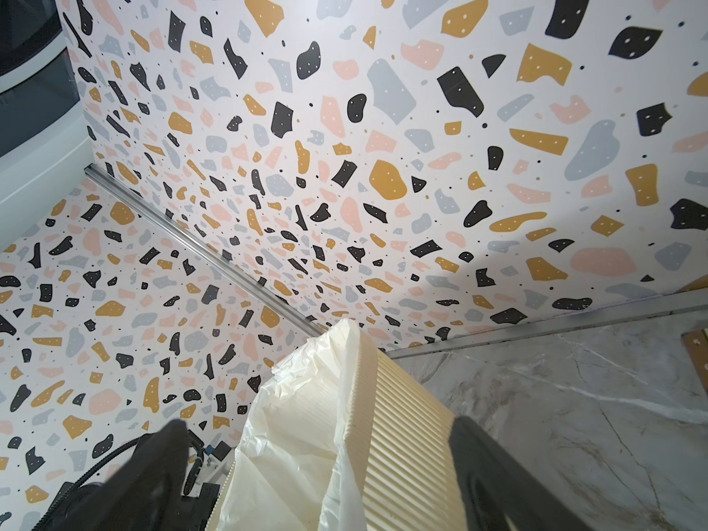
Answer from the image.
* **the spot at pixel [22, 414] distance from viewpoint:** 57 cm
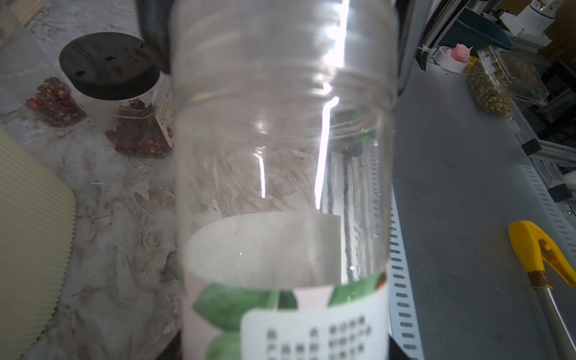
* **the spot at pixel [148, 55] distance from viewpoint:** 22 cm
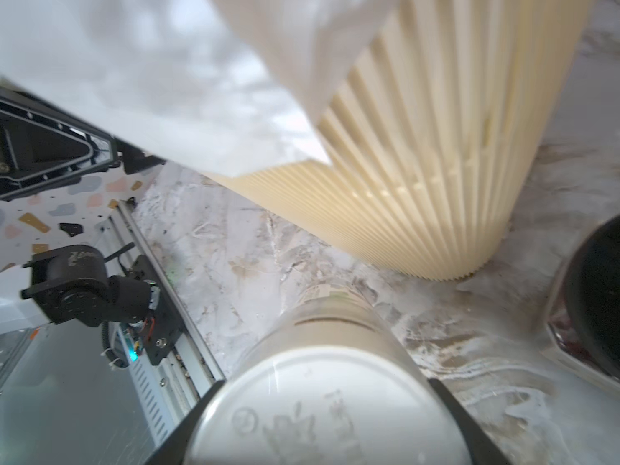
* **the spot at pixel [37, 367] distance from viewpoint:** 62 cm
